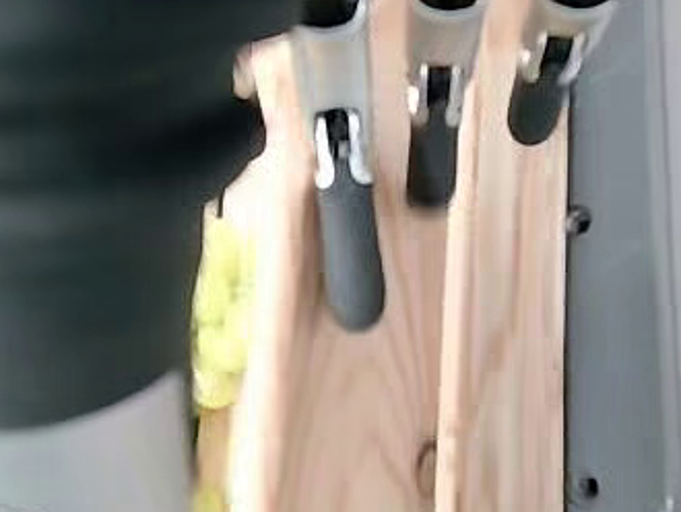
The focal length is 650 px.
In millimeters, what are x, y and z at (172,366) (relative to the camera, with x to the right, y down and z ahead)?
(-17, 12, 67)

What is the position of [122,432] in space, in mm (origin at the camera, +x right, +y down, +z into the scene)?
(-22, 18, 65)

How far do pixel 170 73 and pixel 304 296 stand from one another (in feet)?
0.320

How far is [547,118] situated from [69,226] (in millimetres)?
128

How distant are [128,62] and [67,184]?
0.010 metres

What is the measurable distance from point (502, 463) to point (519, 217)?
0.075 metres

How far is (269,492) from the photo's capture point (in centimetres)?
13.3

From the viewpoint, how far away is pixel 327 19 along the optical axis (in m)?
0.125

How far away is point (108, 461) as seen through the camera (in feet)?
0.213

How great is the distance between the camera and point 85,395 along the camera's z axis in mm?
61

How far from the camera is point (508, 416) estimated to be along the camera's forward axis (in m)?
0.189

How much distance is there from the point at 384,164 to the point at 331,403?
6.3cm

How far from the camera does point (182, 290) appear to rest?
0.213ft

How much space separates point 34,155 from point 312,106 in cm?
9.1

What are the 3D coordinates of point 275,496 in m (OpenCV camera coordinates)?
(-0.014, 0.050, 0.133)

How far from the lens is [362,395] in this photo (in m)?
0.157

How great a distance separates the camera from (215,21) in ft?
0.175

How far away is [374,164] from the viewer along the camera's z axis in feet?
0.555
